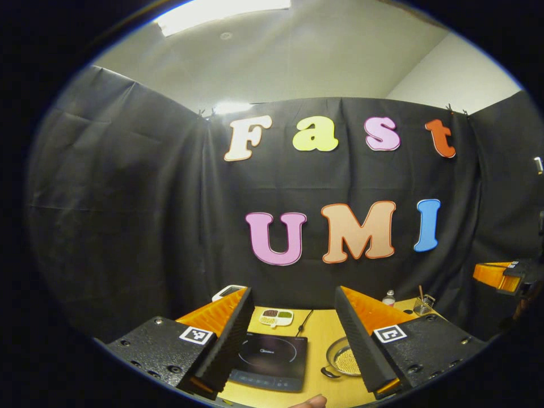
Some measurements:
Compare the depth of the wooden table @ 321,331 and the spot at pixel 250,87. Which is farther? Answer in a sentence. Comparing the wooden table @ 321,331 with the spot at pixel 250,87, the object at greater depth is the spot at pixel 250,87.
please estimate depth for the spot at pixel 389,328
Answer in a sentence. From where the picture was taken, the spot at pixel 389,328 is about 0.057 m away.
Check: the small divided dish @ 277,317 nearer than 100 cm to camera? yes
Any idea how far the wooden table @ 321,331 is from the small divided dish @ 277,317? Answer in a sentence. In the real scene, the wooden table @ 321,331 and the small divided dish @ 277,317 are separated by 0.232 m, point to point.
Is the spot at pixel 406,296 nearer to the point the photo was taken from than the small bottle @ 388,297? no
